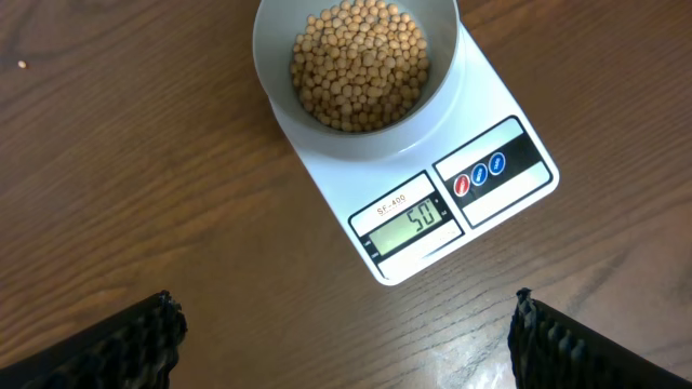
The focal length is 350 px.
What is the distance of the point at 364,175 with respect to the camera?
0.257 meters

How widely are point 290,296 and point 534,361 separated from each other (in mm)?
223

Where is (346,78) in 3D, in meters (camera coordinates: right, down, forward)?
(-0.001, -0.076, 0.230)

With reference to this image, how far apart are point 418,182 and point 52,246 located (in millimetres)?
333

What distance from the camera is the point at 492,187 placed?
0.820ft

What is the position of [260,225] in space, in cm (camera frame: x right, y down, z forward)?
(-7.3, 2.5, 29.1)

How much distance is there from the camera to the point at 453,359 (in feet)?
0.871

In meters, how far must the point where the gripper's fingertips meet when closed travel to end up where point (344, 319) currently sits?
0.195

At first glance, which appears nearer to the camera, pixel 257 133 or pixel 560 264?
pixel 560 264

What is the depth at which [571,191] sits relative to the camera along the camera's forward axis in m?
0.258

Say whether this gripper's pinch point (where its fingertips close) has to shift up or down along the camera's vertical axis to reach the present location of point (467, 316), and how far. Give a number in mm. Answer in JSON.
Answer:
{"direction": "down", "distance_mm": 58}

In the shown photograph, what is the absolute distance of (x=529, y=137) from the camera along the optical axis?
0.805 feet

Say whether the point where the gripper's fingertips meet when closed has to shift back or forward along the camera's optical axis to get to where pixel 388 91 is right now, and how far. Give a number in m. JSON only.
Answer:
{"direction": "forward", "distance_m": 0.137}

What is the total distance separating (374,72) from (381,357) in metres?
0.211

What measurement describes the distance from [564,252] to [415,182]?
0.122 metres

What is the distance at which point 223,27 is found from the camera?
30.2cm

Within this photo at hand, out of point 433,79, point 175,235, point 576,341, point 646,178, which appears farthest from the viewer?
point 175,235

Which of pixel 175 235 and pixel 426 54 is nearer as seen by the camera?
pixel 426 54

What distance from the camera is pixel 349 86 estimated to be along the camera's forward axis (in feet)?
0.751

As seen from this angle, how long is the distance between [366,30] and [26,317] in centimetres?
38.9

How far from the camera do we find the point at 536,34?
26.5 centimetres

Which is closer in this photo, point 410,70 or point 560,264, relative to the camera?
point 410,70

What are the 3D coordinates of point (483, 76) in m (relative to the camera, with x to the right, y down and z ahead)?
(0.096, -0.084, 0.248)

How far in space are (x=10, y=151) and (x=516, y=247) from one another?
0.457 meters

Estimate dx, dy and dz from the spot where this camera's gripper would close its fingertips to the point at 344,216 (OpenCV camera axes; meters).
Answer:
(-0.002, -0.018, 0.164)

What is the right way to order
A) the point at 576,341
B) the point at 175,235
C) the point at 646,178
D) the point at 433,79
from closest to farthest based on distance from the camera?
the point at 576,341 → the point at 433,79 → the point at 646,178 → the point at 175,235

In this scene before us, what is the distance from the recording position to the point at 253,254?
0.291m
